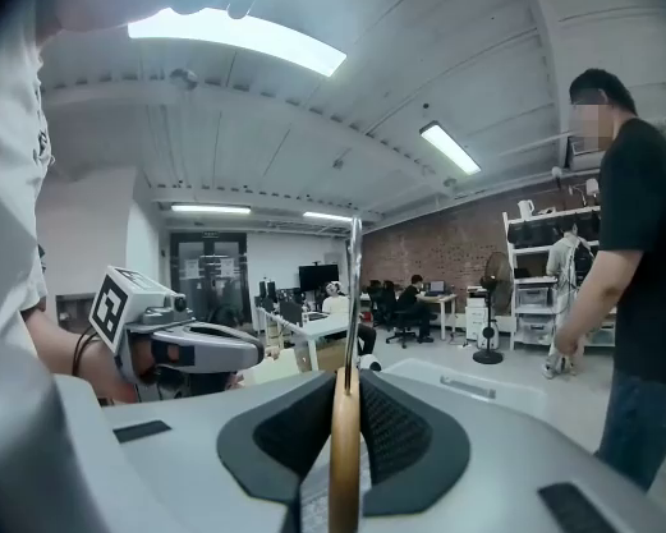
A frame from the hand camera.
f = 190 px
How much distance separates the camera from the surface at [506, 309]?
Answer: About 2.46 m.
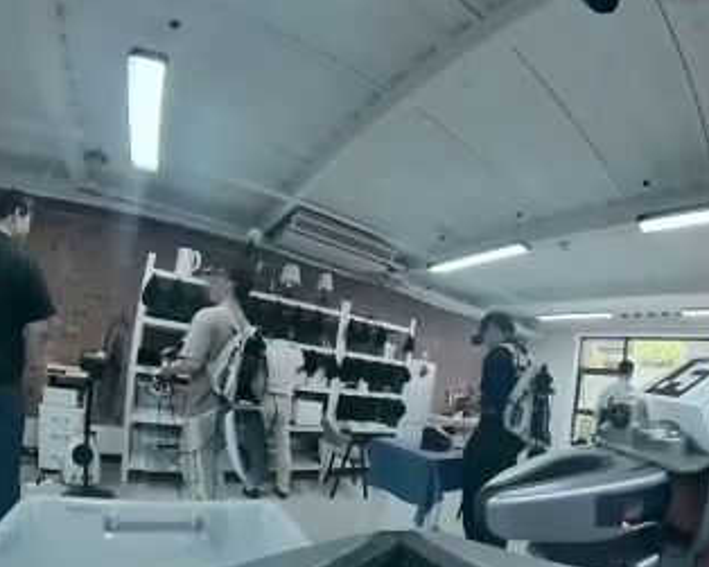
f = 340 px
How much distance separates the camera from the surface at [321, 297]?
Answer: About 3.74 m.
